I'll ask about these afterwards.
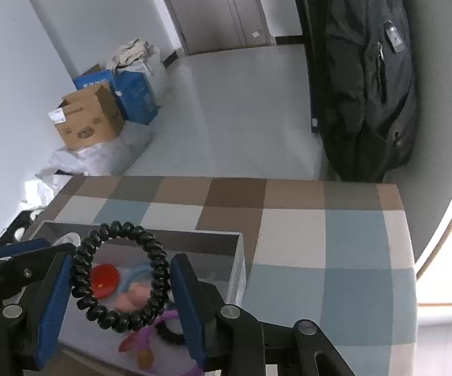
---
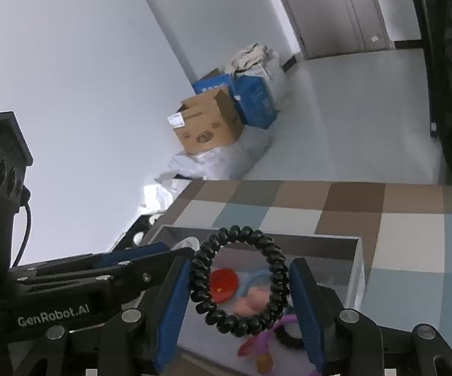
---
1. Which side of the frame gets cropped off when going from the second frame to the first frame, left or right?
Left
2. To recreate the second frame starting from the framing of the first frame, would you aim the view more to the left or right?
Left
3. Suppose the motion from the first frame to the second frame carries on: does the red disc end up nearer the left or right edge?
Right
